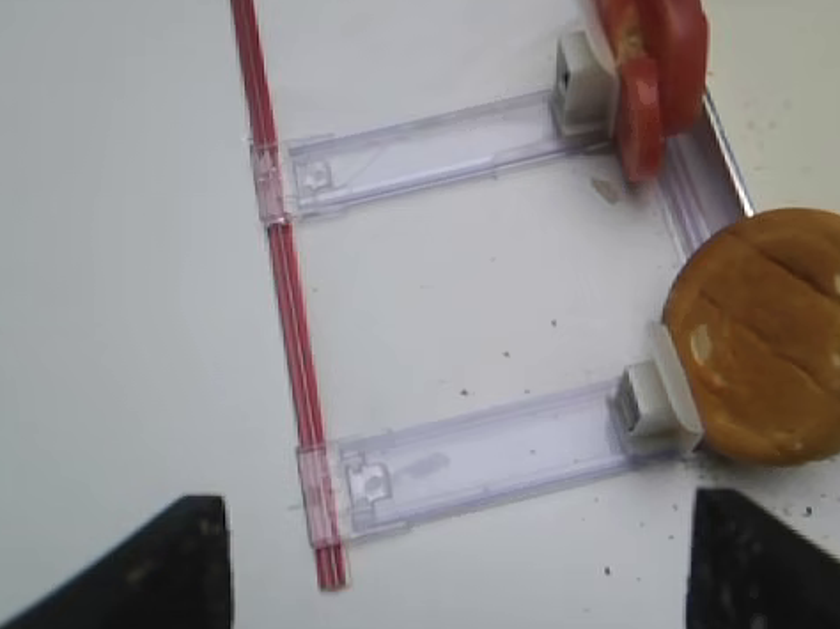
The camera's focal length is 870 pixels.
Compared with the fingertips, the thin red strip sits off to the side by 0.07 m to the left.
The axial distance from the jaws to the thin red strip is 0.26 m.
